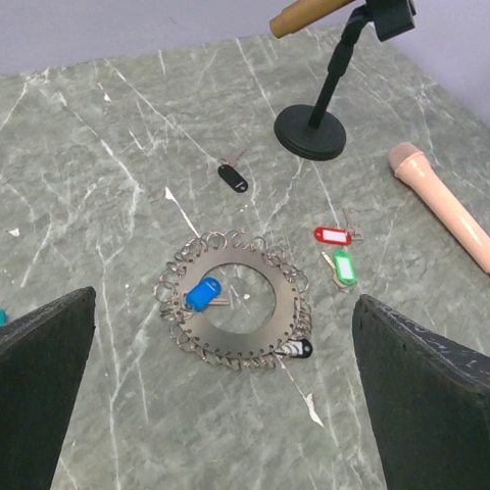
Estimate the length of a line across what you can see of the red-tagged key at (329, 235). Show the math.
True size ≈ 4.9 cm
Opposite edges: (313, 233), (351, 238)
Size in the image = √((351 − 313)² + (238 − 233)²) = 38 px
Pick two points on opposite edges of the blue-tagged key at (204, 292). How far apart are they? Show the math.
True size ≈ 4.4 cm
Opposite edges: (188, 309), (216, 280)
Size in the image = √((216 − 188)² + (309 − 280)²) = 40 px
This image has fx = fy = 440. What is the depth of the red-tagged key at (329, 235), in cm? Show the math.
Distance = focal length × true size ÷ size in the image = 440 × 4.9 ÷ 38 = 56.7 cm
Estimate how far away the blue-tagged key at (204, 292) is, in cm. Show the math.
Distance = focal length × true size ÷ size in the image = 440 × 4.4 ÷ 40 = 48.4 cm
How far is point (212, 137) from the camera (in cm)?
62.2
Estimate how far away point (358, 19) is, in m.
0.508
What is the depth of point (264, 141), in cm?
63.9
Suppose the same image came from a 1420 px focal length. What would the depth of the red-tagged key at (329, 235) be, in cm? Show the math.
Distance = focal length × true size ÷ size in the image = 1420 × 4.9 ÷ 38 = 183.1 cm
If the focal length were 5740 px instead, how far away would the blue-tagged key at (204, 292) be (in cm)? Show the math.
Distance = focal length × true size ÷ size in the image = 5740 × 4.4 ÷ 40 = 631.4 cm
